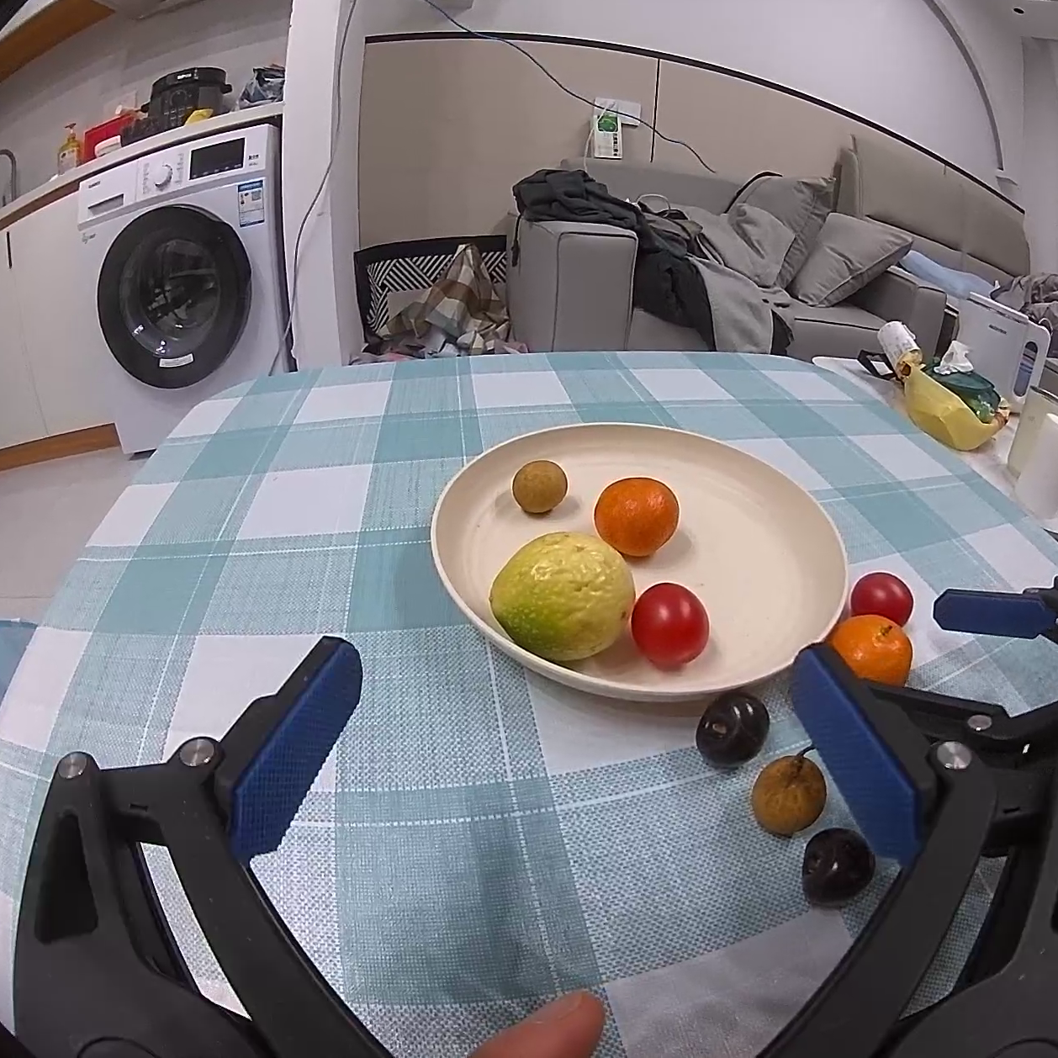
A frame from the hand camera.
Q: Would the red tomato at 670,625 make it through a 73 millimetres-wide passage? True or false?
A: True.
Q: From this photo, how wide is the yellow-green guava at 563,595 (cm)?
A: Approx. 4.8 centimetres.
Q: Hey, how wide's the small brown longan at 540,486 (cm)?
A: Approx. 2.9 centimetres.
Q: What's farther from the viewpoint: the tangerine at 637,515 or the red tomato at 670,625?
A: The tangerine.
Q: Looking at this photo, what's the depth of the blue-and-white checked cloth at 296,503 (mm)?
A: Approx. 277 millimetres.
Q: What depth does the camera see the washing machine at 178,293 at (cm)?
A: Approx. 103.8 centimetres.
